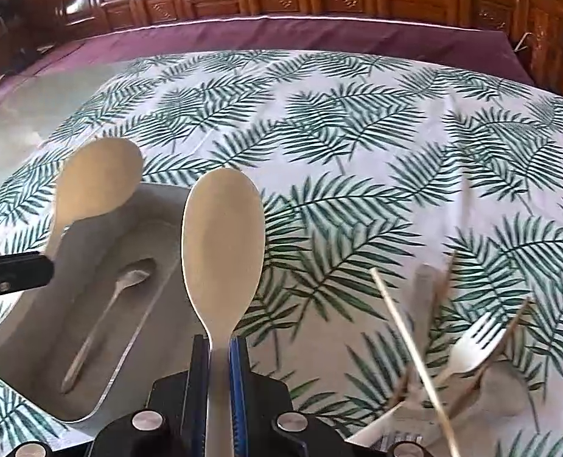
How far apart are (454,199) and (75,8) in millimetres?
1799

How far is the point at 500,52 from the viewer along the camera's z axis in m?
0.820

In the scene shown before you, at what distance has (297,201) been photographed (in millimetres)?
361

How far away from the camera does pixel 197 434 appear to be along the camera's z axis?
0.241ft

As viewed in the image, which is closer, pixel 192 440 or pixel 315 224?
pixel 192 440

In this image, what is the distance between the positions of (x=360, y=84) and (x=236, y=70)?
0.677 ft

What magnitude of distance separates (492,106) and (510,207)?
0.680 feet

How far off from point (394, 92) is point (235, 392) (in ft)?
1.614

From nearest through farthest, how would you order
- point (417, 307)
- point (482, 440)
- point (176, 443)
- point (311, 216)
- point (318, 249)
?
point (176, 443) < point (482, 440) < point (417, 307) < point (318, 249) < point (311, 216)

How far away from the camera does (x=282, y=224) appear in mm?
337

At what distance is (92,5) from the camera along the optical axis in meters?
1.316

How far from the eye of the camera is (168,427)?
73mm

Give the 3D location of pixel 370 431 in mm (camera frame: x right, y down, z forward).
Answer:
(61, 126, 209)

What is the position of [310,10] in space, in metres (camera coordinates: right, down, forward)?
(0.123, -0.730, 1.107)

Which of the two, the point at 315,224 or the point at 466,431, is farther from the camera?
the point at 315,224

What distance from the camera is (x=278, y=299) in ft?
0.955

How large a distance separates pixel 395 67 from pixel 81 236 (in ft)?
1.659

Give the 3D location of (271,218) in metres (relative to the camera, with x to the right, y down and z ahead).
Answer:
(-0.009, -0.009, 0.343)

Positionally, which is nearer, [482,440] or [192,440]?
[192,440]

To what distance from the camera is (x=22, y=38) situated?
1.354 metres

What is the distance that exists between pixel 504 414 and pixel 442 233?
166 millimetres

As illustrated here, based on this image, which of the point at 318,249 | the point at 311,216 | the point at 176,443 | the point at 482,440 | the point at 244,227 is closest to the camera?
the point at 176,443

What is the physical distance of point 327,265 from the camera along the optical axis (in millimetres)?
309
